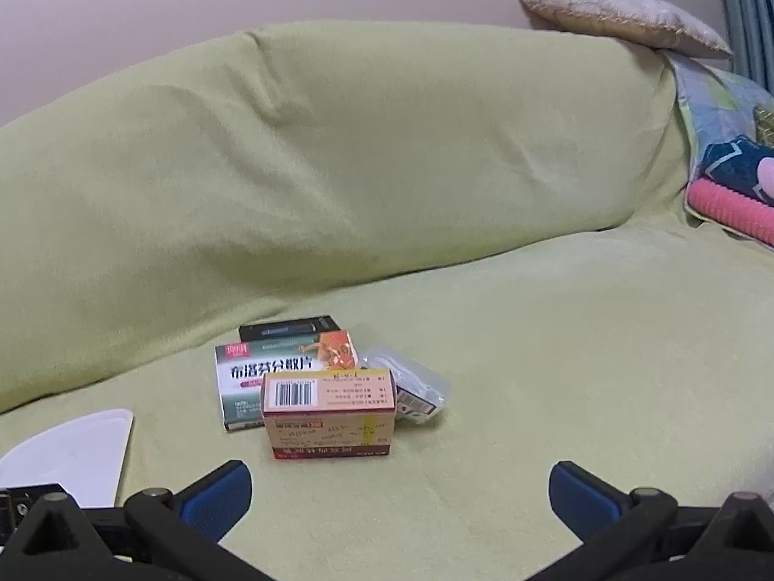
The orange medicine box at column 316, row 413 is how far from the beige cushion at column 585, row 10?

About 110.1 centimetres

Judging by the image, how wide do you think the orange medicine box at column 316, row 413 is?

About 10.3 centimetres

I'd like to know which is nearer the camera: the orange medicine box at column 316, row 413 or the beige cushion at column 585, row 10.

The orange medicine box

